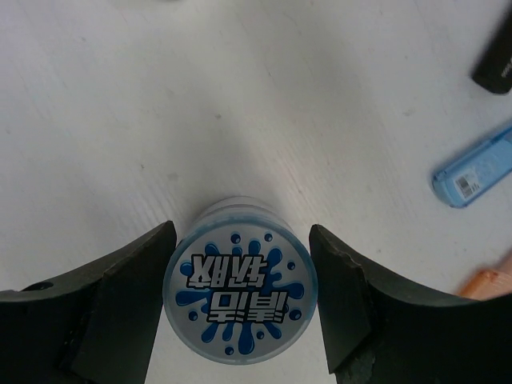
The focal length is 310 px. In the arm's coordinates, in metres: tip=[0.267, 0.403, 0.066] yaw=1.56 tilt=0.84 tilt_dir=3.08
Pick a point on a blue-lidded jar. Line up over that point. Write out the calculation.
Blue-lidded jar: pixel (238, 300)
Where the gripper would land: (242, 231)
Offset right in the picture ≈ -0.002 m
Offset up in the picture ≈ -0.023 m
Picture right, in the arm's axes = (cos(yaw), sin(yaw)) = (cos(1.56), sin(1.56)) = (0.011, 1.000)
Picture up, in the arm's axes = (-sin(yaw), cos(yaw)) = (-1.000, 0.011)
Move = offset right × picture right + offset up × picture up = -0.002 × (0.011, 1.000) + (-0.023) × (-1.000, 0.011) = (0.023, -0.002) m
New position = tip + move = (0.267, 0.403) + (0.023, -0.002) = (0.290, 0.401) m
Length of the move = √(0.023² + (-0.002)²) = 0.023 m
Already lined up (within 0.02 m)? 0.023 ≥ 0.02, so no
